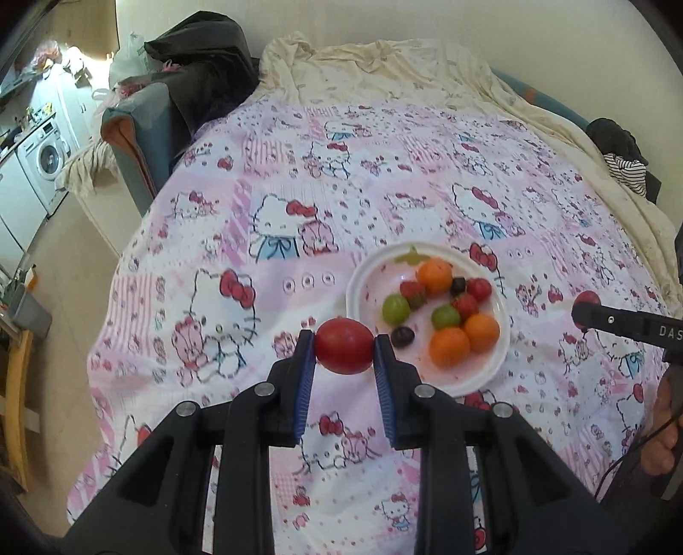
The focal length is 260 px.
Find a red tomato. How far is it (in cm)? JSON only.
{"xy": [345, 346], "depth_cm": 11.6}
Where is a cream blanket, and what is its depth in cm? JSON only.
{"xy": [430, 72], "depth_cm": 99.7}
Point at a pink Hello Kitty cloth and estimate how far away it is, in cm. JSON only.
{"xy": [247, 249], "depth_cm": 30.3}
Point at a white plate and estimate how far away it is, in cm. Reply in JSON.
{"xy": [378, 276], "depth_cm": 31.2}
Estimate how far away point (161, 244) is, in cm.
27.6
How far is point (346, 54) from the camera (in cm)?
97.6
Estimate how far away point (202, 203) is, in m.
0.33
